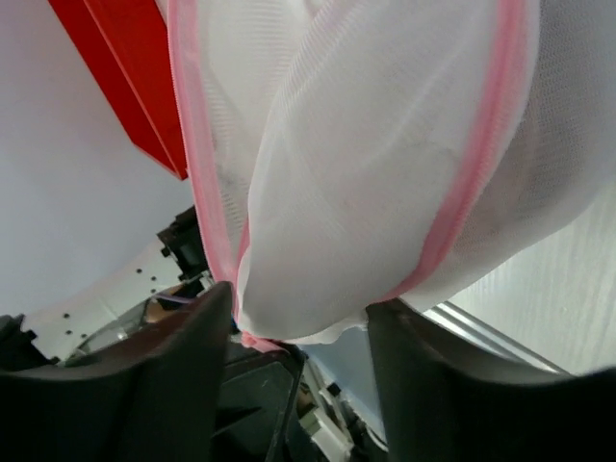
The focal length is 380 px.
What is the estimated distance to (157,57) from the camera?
47.6cm

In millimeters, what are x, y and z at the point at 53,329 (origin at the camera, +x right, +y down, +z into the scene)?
(-321, 120, 470)

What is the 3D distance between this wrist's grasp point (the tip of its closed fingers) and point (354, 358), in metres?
0.544

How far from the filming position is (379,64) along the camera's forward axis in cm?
11.4

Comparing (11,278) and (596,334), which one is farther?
(11,278)

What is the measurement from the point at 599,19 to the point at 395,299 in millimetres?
124

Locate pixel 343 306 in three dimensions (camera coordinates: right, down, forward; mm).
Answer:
(12, 26, 134)

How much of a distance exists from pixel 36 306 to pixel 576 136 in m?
0.937

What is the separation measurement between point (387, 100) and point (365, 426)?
974 mm

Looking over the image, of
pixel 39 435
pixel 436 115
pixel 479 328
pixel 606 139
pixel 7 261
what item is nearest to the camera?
pixel 39 435

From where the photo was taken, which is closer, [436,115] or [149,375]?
[149,375]

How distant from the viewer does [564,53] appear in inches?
5.53

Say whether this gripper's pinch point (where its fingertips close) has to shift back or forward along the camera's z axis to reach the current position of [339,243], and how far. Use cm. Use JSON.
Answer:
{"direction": "back", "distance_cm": 2.4}

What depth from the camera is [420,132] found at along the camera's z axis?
11.6 centimetres

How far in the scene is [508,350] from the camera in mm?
295

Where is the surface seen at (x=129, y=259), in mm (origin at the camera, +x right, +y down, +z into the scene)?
(-409, 58, 860)

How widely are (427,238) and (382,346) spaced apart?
0.038 meters

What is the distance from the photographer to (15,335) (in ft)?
1.466

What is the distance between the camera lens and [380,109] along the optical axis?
0.118 metres

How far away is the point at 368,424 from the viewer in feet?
2.850

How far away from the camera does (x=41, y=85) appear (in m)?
0.641

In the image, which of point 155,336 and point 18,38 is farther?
point 18,38

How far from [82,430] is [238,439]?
159 mm

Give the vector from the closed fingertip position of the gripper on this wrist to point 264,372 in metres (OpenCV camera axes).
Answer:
(-0.016, 0.041, 0.017)

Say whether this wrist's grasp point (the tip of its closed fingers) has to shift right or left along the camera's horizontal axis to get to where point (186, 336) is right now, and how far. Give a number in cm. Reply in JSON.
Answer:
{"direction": "left", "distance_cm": 2.5}

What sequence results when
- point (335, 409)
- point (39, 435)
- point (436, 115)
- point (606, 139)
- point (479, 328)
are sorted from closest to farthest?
point (39, 435) < point (436, 115) < point (606, 139) < point (479, 328) < point (335, 409)

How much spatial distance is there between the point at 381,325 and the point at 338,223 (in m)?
0.035
